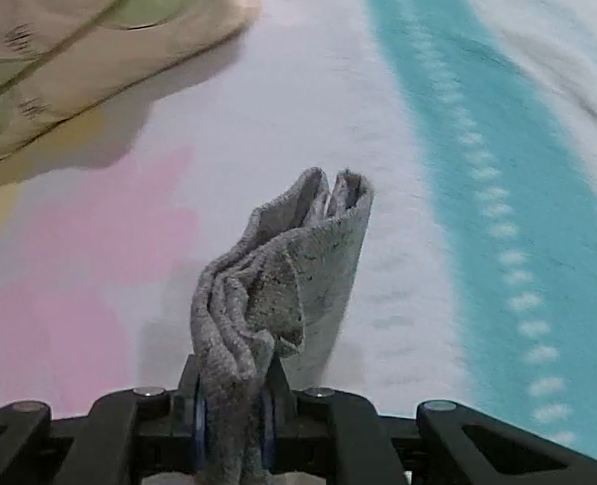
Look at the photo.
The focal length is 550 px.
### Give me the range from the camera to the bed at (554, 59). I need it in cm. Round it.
39 centimetres

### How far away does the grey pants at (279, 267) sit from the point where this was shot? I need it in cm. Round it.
15 centimetres

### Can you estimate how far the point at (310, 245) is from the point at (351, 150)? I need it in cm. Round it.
27 centimetres

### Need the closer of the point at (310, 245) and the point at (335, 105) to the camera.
The point at (310, 245)

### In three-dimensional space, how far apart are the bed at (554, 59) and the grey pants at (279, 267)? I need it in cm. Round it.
36 centimetres

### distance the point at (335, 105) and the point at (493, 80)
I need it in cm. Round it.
13 centimetres

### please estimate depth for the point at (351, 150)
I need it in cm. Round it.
41 centimetres

